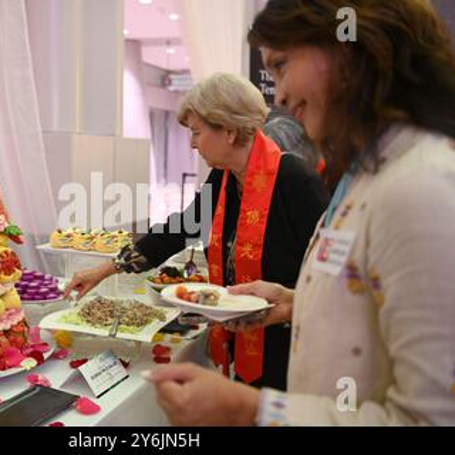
Please compute the straight-line distance between the tray of food seen at (113, 319) and the red scarf with gold embroidery seen at (243, 253).
A) 44 cm
B) 70 cm
C) 27 cm

A

Tell me the actual length of the tray of food seen at (113, 319).
A) 16 cm
B) 10 cm
C) 24 cm
D) 38 cm

D

Judging by the image, how wide do you think the red scarf with gold embroidery is?
A) 2 cm
B) 4 cm
C) 7 cm
D) 15 cm

D

I'd like the distance from the camera to the red scarf with gold embroidery.
A) 134 cm
B) 75 cm
C) 42 cm
D) 238 cm

D

i need the depth for the tray of food seen at (113, 319)
A) 124 cm
B) 228 cm

B

